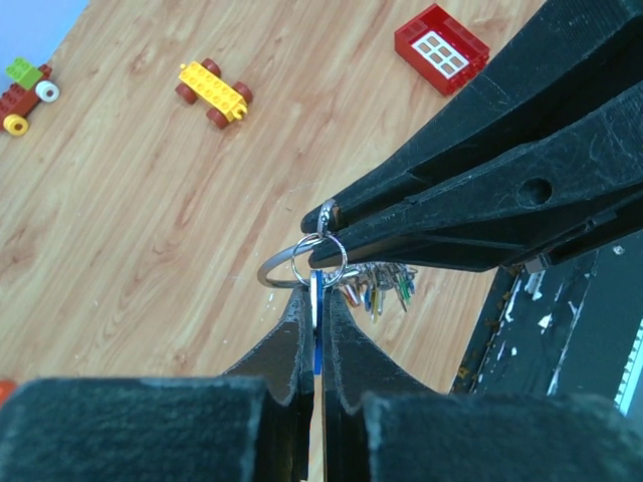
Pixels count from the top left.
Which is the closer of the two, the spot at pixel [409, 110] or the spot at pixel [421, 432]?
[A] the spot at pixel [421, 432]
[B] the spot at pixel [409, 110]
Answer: [A]
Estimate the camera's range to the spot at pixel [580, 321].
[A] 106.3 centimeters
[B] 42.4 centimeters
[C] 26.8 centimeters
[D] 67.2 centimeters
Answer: [B]
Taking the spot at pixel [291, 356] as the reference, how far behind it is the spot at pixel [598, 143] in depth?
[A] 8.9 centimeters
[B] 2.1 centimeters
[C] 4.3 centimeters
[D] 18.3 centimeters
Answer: [B]
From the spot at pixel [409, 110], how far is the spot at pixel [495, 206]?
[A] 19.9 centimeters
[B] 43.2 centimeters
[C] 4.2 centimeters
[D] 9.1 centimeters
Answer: [B]
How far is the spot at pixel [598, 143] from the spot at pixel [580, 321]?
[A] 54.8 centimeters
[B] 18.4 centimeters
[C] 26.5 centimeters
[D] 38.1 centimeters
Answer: [D]
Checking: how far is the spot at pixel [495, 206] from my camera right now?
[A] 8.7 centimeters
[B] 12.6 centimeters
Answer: [B]
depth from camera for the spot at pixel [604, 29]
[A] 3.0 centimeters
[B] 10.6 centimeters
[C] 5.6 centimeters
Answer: [B]
